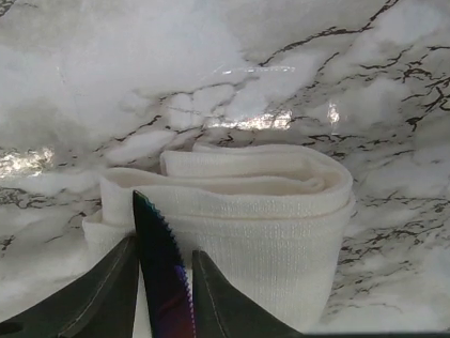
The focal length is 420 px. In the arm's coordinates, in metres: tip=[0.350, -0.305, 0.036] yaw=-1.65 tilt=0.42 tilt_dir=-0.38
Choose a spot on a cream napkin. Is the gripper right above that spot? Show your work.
Cream napkin: at (267, 209)
Spot straight below the gripper: (159, 261)
Offset right in the picture: about 0.034 m
Offset up in the picture: about 0.024 m
Picture right, in the arm's axes = (cos(yaw), sin(yaw)) = (cos(-1.65), sin(-1.65)) = (-0.079, -0.997)
Picture up, in the arm's axes = (-sin(yaw), cos(yaw)) = (0.997, -0.079)
Move = offset right * picture right + offset up * picture up = 0.034 * (-0.079, -0.997) + 0.024 * (0.997, -0.079) = (0.021, -0.036) m
New position = tip + move = (0.350, -0.305) + (0.021, -0.036) = (0.371, -0.341) m
Distance to move = sqrt(0.021^2 + (-0.036)^2) = 0.042 m
Lined up (within 0.02 m)? 0.042 >= 0.02, so no
